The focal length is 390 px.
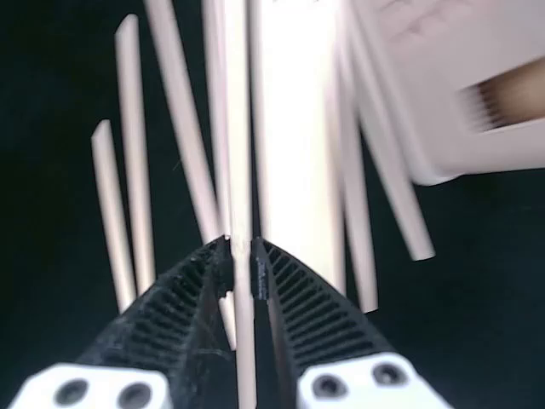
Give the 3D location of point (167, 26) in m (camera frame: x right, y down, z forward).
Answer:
(-0.052, -0.089, 0.200)

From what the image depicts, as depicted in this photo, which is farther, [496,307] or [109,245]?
[496,307]

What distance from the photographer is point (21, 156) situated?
188mm

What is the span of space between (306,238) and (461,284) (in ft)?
0.345

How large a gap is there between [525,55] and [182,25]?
0.156 meters

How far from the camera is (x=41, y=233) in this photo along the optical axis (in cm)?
18.9

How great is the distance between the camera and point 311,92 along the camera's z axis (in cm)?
21.1

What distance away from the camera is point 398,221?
22.7 cm

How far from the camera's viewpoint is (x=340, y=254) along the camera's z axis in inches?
8.59

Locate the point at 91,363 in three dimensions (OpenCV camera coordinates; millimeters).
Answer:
(-36, 34, 79)

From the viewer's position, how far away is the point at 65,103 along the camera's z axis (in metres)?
0.192

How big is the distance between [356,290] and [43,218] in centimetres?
16.9

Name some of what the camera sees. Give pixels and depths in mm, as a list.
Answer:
- basket [460,102]: 181 mm

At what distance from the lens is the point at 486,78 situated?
16.3 centimetres

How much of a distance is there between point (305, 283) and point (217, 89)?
0.431ft

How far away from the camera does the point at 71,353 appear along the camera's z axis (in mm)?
191

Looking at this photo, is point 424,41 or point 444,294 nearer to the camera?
point 424,41
